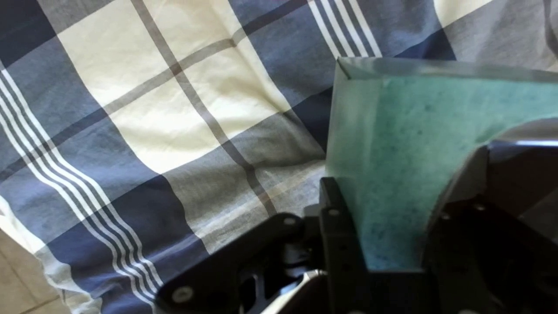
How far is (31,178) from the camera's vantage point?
313mm

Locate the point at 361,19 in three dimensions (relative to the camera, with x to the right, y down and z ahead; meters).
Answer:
(0.069, -0.120, 0.275)

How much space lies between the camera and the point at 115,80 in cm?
29.0

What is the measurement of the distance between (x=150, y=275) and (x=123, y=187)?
9.6cm

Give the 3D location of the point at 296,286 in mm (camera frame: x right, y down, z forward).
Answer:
(6, 49, 122)

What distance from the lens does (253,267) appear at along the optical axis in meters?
0.10

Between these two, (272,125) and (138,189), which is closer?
(272,125)

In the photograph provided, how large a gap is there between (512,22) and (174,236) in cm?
36.1

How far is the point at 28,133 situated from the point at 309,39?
0.28 metres

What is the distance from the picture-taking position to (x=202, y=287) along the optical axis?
0.09 metres

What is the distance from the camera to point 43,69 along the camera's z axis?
289mm

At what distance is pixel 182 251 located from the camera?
1.058 feet

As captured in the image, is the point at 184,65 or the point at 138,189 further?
the point at 138,189

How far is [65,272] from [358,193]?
364 millimetres

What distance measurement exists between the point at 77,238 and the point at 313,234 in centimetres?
31.0

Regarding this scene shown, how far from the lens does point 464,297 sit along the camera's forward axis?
2.93 inches

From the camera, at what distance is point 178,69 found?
11.27 inches

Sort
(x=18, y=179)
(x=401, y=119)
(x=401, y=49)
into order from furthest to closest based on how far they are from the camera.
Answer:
(x=18, y=179), (x=401, y=49), (x=401, y=119)

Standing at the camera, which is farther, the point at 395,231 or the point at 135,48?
the point at 135,48

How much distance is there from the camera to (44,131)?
300mm

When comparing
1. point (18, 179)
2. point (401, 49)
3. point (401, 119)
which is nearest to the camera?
point (401, 119)

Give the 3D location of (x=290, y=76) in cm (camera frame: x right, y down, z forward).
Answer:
(0.9, -7.5, 28.8)

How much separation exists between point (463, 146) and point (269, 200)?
221 mm
